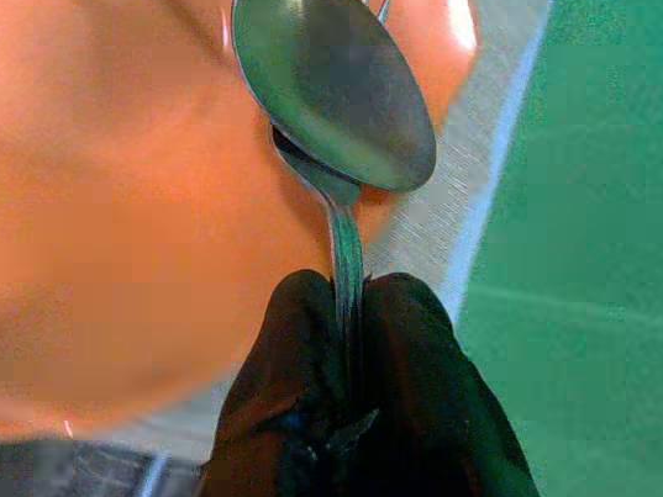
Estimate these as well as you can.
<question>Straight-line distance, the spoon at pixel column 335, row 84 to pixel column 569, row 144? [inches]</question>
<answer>It comes to 5.2 inches.</answer>
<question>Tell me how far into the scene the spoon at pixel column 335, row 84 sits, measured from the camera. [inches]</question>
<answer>Close to 5.0 inches.</answer>
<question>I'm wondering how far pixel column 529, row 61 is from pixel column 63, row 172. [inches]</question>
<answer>I'd say 7.9 inches.</answer>
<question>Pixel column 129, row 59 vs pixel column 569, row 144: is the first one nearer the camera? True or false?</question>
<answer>True.</answer>
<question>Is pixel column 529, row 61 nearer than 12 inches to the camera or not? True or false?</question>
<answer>True.</answer>
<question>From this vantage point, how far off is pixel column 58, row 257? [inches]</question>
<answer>Estimated at 4.6 inches.</answer>
